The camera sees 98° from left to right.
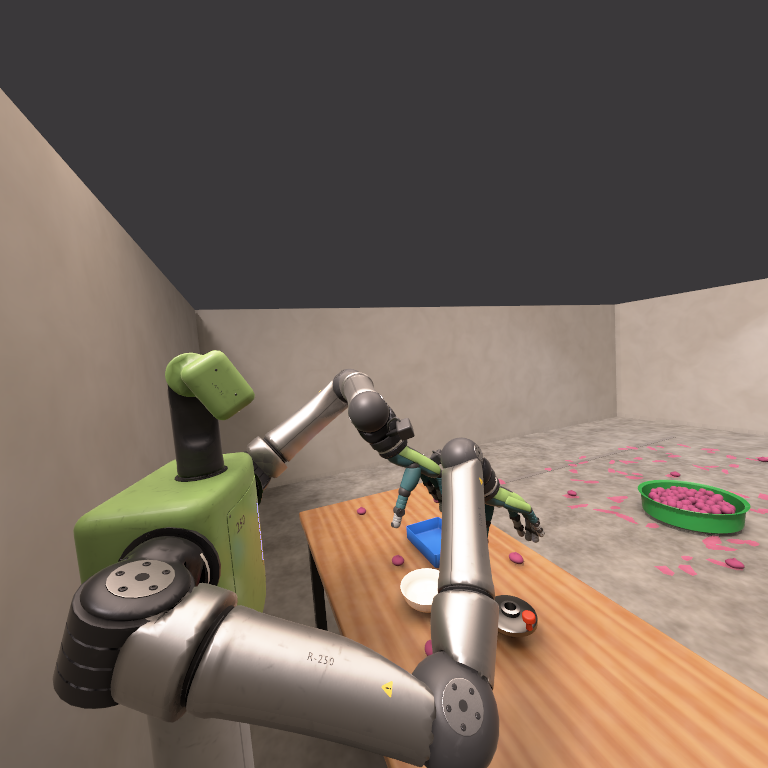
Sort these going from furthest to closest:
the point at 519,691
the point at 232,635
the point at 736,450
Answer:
1. the point at 736,450
2. the point at 519,691
3. the point at 232,635

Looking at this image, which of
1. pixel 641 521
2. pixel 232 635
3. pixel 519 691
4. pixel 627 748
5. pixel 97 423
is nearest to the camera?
pixel 232 635

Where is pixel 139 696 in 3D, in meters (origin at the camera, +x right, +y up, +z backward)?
(-0.219, -0.280, -0.298)

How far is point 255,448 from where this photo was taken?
0.786 meters

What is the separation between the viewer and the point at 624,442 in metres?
4.905

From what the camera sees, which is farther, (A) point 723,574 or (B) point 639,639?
(A) point 723,574

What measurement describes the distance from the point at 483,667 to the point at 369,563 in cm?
88.4

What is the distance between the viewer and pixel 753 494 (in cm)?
306.3

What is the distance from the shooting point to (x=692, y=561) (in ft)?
7.279

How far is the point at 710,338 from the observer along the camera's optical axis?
203.99 inches

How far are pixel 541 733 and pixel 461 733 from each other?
49.7 centimetres

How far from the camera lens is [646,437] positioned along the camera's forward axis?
5071 mm

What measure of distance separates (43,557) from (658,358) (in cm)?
763.5

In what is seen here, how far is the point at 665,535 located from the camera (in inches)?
99.68

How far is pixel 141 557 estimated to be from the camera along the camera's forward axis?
1.274 feet

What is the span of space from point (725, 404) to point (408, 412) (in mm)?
4888

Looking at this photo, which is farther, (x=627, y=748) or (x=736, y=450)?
(x=736, y=450)

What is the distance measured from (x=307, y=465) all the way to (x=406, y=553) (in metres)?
3.320

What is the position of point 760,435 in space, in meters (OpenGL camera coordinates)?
(5.391, -0.737, -4.758)

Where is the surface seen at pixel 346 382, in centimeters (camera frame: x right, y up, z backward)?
(-8.9, 0.4, -78.7)

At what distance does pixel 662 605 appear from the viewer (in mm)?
1873

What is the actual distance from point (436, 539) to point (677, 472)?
375.0 centimetres

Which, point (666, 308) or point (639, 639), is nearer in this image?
point (639, 639)
